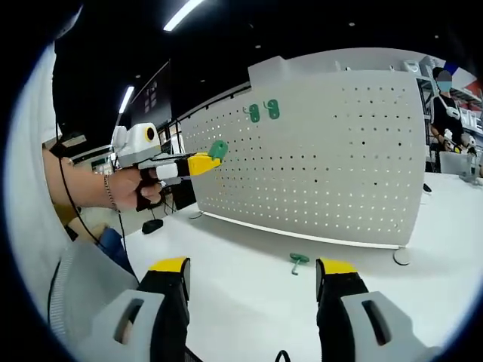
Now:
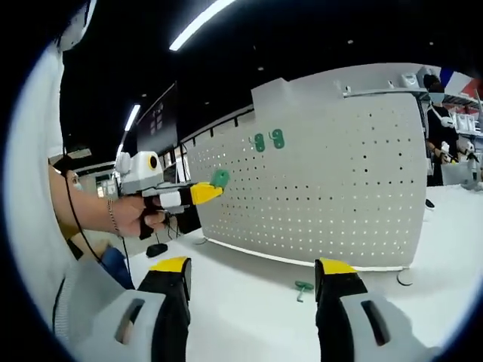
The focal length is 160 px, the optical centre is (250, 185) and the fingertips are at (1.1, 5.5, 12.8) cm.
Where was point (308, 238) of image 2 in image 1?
[303, 210]
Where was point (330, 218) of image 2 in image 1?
[326, 189]
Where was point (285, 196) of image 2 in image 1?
[280, 166]
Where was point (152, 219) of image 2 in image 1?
[148, 191]
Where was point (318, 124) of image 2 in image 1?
[314, 94]
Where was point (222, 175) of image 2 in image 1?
[220, 146]
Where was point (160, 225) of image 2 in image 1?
[156, 197]
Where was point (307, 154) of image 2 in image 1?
[303, 125]
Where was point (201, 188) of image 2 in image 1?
[199, 159]
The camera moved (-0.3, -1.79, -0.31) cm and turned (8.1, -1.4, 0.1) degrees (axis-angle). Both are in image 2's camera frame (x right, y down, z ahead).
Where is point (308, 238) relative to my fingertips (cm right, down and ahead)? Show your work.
Same point in image 1: (303, 210)
Lens distortion: small
Without the rotation = (303, 210) rotated by (-8.1, 1.4, -0.1) degrees = (309, 234)
Parallax in y = 234 - 238 = -4 px, too small to triangulate
Depth ≈ 34.8 cm
Right of the camera ≈ 13.8 cm
Down from the camera ≈ 12.7 cm
From the fingertips = (right, down, depth) - fingertips = (13.8, 12.7, 34.8) - (1.1, 5.5, 12.8) = (12.7, 7.2, 22.0) cm
Is that point where the fingertips would close? no
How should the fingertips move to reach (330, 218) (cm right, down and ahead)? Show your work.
Same point in image 1: (326, 189)
Lens distortion: small
Without the rotation = (326, 189) rotated by (-8.1, 1.4, -0.1) degrees = (332, 212)
Parallax in y = 212 - 218 = -6 px, too small to triangulate
Depth ≈ 30.6 cm
Right of the camera ≈ 17.2 cm
Down from the camera ≈ 7.0 cm
From the fingertips = (right, down, depth) - fingertips = (17.2, 7.0, 30.6) - (1.1, 5.5, 12.8) = (16.1, 1.5, 17.8) cm
Is that point where the fingertips would close? no
